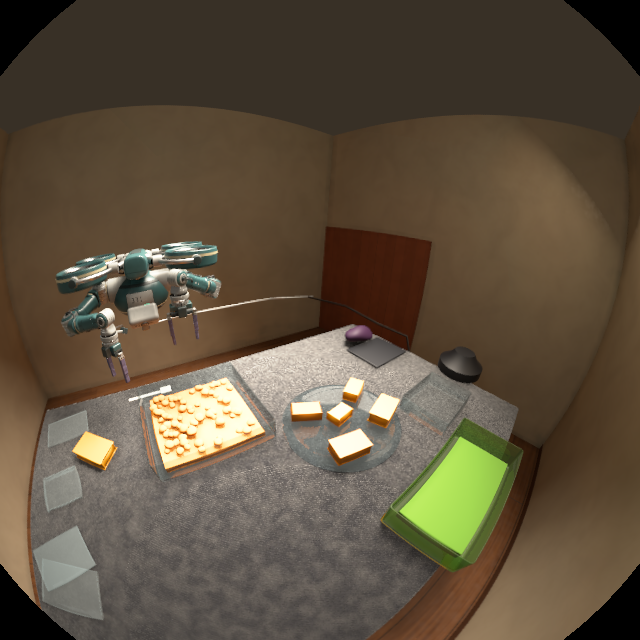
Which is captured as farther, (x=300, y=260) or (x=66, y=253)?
(x=300, y=260)

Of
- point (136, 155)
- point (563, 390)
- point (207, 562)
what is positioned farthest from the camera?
point (136, 155)

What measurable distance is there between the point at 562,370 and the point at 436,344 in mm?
1184

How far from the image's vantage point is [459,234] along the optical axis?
5.427 feet

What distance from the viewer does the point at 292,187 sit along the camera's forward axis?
7.717 feet

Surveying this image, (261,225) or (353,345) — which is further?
(261,225)

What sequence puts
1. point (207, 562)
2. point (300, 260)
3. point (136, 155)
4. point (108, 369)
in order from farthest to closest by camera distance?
point (300, 260) → point (108, 369) → point (136, 155) → point (207, 562)

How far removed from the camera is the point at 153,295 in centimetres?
86.4

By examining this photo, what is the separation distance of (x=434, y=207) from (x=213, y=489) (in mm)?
2289

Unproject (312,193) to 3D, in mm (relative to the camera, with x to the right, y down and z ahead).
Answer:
(-86, -1459, 2535)

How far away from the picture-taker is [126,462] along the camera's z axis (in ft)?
1.66

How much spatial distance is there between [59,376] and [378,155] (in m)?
3.88

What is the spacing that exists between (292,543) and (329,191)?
309.1 cm

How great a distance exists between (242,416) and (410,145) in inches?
95.92

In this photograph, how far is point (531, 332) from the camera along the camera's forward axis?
1329 millimetres

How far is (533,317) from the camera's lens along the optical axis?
4.272 feet

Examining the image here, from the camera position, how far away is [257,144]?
1.91 m

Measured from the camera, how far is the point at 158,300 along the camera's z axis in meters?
0.90

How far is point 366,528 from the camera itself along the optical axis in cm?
45.2

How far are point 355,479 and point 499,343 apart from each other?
1.66 metres

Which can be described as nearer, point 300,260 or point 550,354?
point 550,354

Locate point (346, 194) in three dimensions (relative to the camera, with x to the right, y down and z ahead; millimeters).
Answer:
(299, -1418, 2477)

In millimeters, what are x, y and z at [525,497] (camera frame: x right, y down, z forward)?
(1424, 1230, 909)
